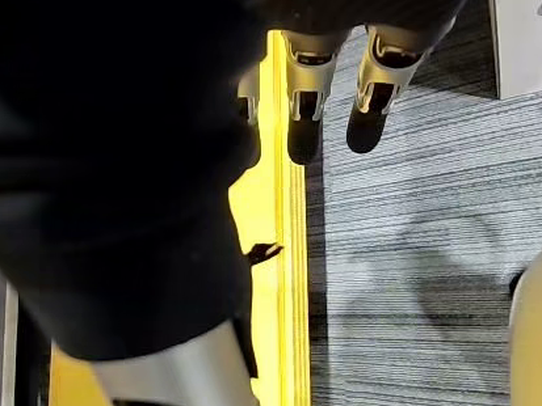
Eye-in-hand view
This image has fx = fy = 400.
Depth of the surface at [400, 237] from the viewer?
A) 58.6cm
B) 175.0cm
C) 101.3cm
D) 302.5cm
A
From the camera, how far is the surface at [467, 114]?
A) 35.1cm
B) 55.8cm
B
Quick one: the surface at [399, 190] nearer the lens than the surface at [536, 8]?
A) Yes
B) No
B
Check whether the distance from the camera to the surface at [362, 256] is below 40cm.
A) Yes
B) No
B
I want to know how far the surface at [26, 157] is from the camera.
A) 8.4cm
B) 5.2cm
B
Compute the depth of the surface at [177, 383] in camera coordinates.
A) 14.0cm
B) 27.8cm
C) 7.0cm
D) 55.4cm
C
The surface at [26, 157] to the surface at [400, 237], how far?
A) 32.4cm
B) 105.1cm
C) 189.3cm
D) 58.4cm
D
